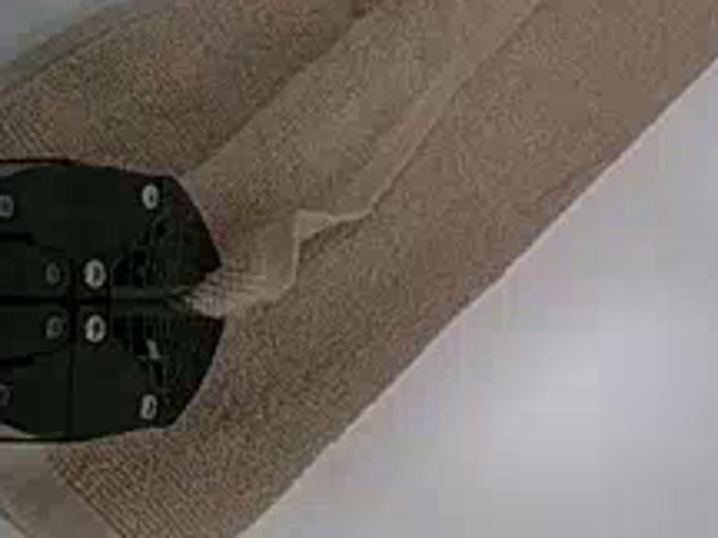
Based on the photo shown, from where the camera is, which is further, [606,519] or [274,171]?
[606,519]

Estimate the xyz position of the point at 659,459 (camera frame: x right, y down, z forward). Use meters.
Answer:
(0.169, 0.108, 0.382)

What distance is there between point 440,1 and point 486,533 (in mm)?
231

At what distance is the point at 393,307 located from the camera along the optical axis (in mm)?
283

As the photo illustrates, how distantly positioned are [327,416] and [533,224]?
0.415ft

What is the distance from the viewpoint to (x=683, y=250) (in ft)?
1.25

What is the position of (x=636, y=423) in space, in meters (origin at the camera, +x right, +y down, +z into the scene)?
(0.150, 0.084, 0.370)

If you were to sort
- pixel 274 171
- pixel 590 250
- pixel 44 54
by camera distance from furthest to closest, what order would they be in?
pixel 590 250 → pixel 274 171 → pixel 44 54

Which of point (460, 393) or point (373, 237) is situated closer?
point (373, 237)

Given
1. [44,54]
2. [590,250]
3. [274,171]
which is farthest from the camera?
[590,250]

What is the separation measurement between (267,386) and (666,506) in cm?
26.2

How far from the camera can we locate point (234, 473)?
252 mm

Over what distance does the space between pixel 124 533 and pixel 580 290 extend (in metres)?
0.22

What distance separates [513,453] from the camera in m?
0.33

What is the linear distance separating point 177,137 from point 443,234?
0.11 m

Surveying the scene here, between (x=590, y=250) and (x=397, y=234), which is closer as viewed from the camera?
(x=397, y=234)

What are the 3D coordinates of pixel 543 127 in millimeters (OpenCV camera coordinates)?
(83, -63, 318)

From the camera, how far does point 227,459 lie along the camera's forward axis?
0.827 ft

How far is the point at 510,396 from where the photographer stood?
12.81 inches

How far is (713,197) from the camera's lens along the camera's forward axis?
39.3 centimetres

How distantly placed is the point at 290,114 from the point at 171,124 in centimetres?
3.9

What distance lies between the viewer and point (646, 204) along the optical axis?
14.37 inches

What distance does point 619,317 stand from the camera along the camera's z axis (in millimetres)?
360
